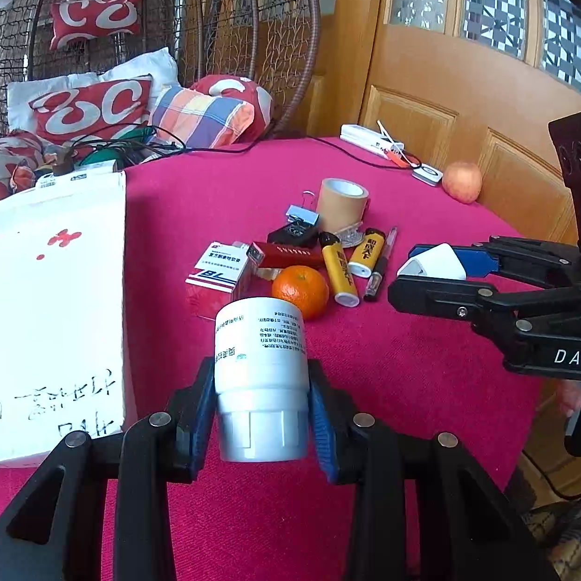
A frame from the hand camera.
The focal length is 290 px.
How wide is the white pill bottle near (259, 361), so I know how far to open the claw? Give it in mm.
Answer:
33
depth check: the apple near (461, 179) vs the white pill bottle near (259, 361), which is farther
Answer:
apple
